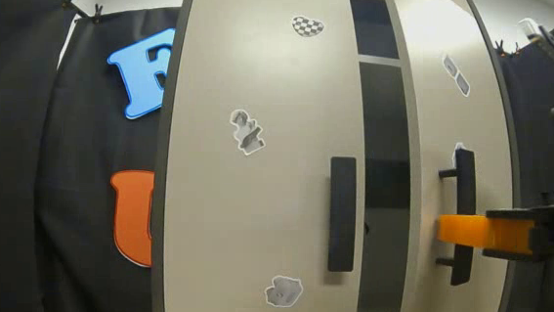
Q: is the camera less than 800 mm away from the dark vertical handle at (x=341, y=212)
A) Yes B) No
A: A
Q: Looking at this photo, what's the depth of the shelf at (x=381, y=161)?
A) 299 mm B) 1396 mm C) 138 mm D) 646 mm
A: D
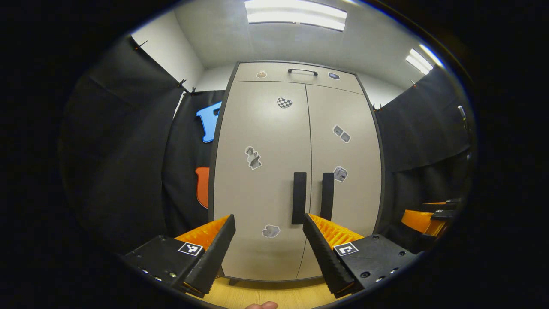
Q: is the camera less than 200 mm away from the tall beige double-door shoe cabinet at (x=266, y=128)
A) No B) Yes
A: A
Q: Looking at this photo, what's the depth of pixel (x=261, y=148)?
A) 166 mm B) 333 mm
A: B
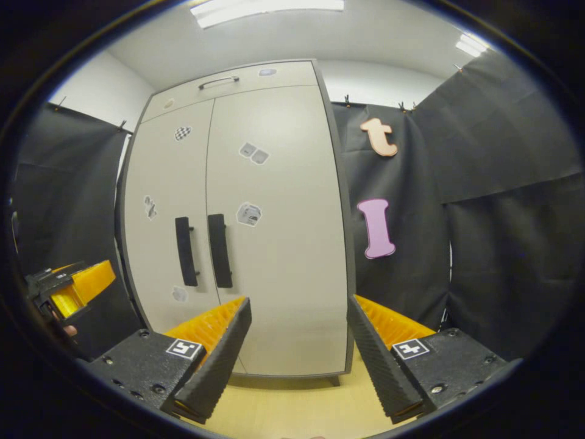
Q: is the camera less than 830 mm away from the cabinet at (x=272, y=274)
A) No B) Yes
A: B
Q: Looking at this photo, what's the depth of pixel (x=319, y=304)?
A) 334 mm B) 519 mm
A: A
